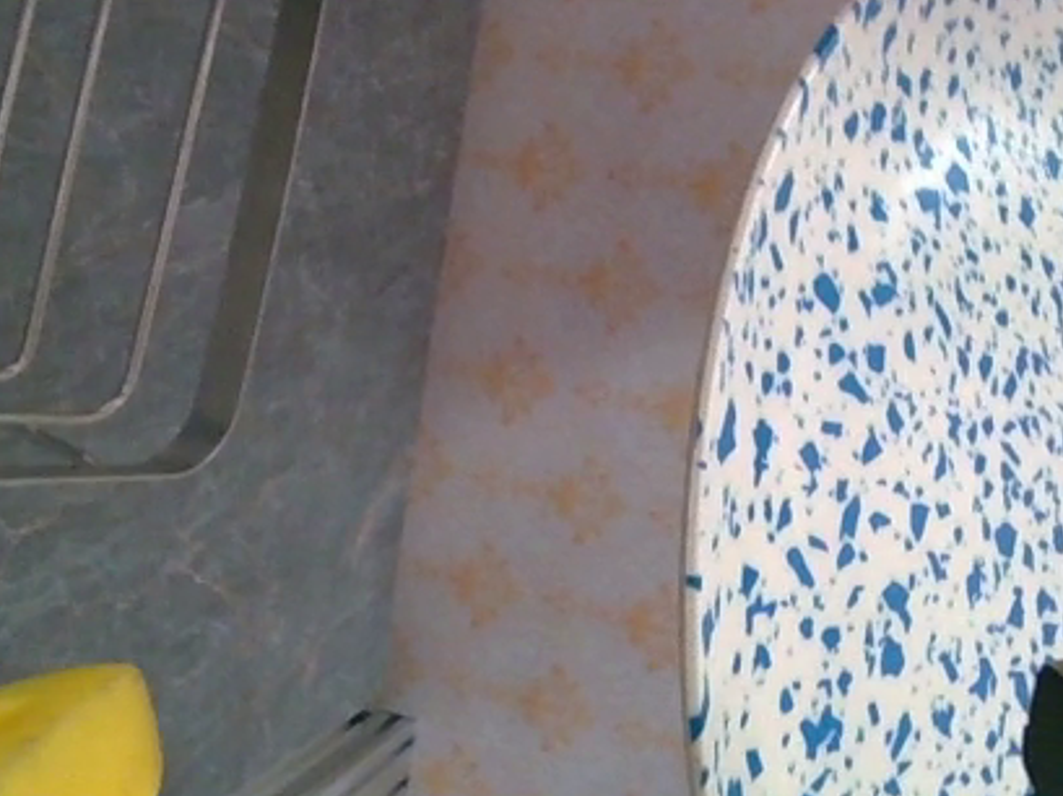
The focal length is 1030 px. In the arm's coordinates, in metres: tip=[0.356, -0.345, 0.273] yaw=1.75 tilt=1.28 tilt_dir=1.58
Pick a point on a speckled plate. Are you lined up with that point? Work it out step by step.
Speckled plate: at (991, 451)
Going straight down, the gripper lands: left of the image
Offset right in the image ≈ 0.102 m
Offset up in the image ≈ -0.045 m
Image right, in the arm's axes = (cos(yaw), sin(yaw)) = (cos(1.75), sin(1.75)) = (-0.178, 0.984)
Image up, in the arm's axes = (-sin(yaw), cos(yaw)) = (-0.984, -0.178)
Move = offset right × image right + offset up × image up = 0.102 × (-0.178, 0.984) + (-0.045) × (-0.984, -0.178) = (0.026, 0.108) m
New position = tip + move = (0.356, -0.345) + (0.026, 0.108) = (0.382, -0.237) m
Distance to move = √(0.026² + 0.108²) = 0.111 m
Lined up (within 0.02 m)? 0.111 ≥ 0.02, so no
